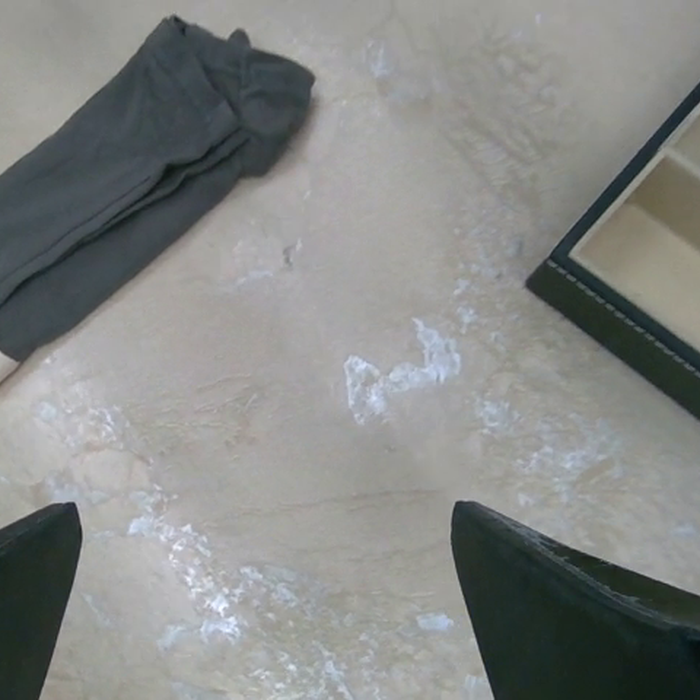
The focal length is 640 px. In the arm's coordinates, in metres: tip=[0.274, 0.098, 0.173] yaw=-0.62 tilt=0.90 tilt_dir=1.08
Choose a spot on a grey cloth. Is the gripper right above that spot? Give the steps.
Grey cloth: at (190, 123)
Going straight down, the gripper lands at: (318, 485)
Gap right in the picture: about -0.063 m
Gap up in the picture: about 0.187 m
Picture right, in the arm's axes = (cos(yaw), sin(yaw)) = (cos(-0.62), sin(-0.62)) = (0.814, -0.581)
Picture up, in the arm's axes = (-sin(yaw), cos(yaw)) = (0.581, 0.814)
Move = gap right * picture right + gap up * picture up = -0.063 * (0.814, -0.581) + 0.187 * (0.581, 0.814) = (0.057, 0.189) m
New position = tip + move = (0.274, 0.098) + (0.057, 0.189) = (0.331, 0.287) m
Distance to move = sqrt(0.057^2 + 0.189^2) = 0.197 m
Lined up (within 0.02 m)? 0.197 >= 0.02, so no
